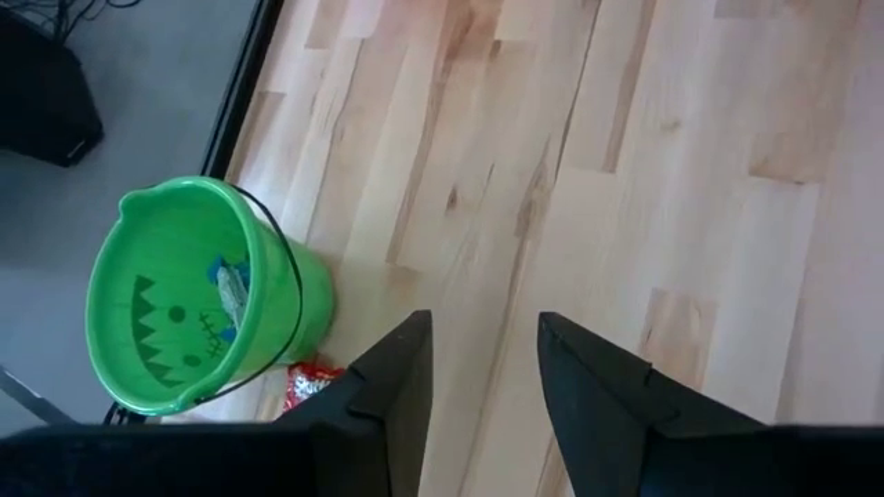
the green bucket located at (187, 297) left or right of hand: left
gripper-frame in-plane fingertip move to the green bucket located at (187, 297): left: 0.241 m, then down: 0.117 m
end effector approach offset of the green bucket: 0.261 m
